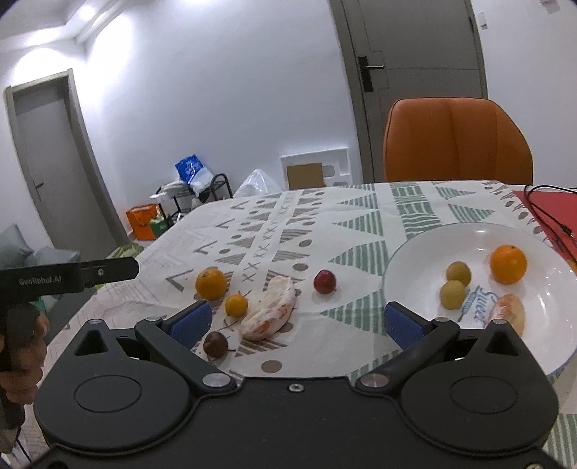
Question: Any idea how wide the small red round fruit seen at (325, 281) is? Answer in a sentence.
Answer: Width-wise, the small red round fruit seen at (325, 281) comes in at 2.4 cm.

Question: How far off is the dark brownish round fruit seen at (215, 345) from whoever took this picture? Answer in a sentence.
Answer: The camera sees the dark brownish round fruit seen at (215, 345) at a depth of 22.6 cm.

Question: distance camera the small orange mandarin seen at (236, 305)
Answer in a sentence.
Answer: Judging by eye, the small orange mandarin seen at (236, 305) is 27.4 cm from the camera.

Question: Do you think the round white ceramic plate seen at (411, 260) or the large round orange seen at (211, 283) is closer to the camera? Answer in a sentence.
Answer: Weighing the round white ceramic plate seen at (411, 260) against the large round orange seen at (211, 283) for camera distance, the nearer is the round white ceramic plate.

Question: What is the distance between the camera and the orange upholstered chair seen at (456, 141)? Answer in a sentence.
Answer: The orange upholstered chair seen at (456, 141) has a depth from the camera of 64.5 cm.

